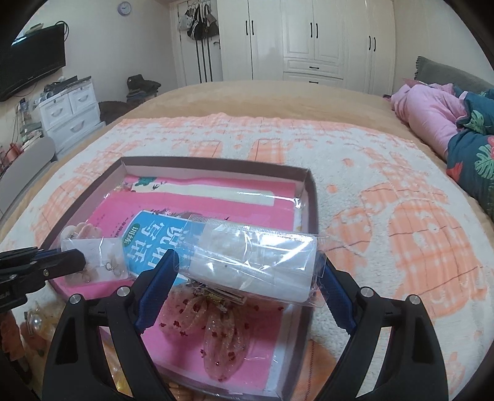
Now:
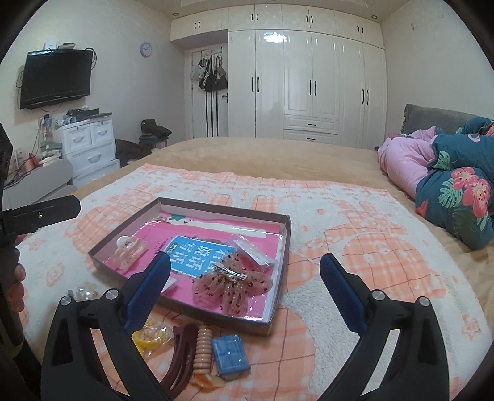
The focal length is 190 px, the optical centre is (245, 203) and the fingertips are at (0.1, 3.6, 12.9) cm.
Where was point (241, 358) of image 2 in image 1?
out of view
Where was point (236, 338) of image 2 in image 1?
out of view
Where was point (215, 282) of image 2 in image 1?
[189, 310]
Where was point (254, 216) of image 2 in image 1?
[255, 170]
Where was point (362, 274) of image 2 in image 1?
[414, 266]
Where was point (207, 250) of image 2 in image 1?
[181, 233]
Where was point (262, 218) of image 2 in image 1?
[268, 173]
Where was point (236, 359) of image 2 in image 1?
out of view
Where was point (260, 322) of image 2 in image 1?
[266, 396]
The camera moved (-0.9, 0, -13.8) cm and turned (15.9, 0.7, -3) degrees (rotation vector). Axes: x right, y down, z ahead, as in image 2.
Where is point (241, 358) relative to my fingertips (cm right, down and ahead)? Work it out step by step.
Same point in image 1: out of view, so can't triangulate
Depth: about 13.7 cm
Right of the camera: about -0.3 cm
Down from the camera: about 14.9 cm
Offset = (right, down, depth) - fingertips = (-0.3, 14.9, 13.7) - (0.1, 3.6, 12.9) = (-0.4, 11.3, 0.8) cm
Between the fingers? no
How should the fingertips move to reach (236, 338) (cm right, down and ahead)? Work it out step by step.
Same point in image 1: out of view, so can't triangulate
Depth: about 15.8 cm
Right of the camera: about -0.8 cm
Down from the camera: about 13.8 cm
Offset = (right, down, depth) - fingertips = (-0.8, 13.8, 15.8) - (0.1, 3.6, 12.9) = (-0.9, 10.2, 2.9) cm
Between the fingers? no
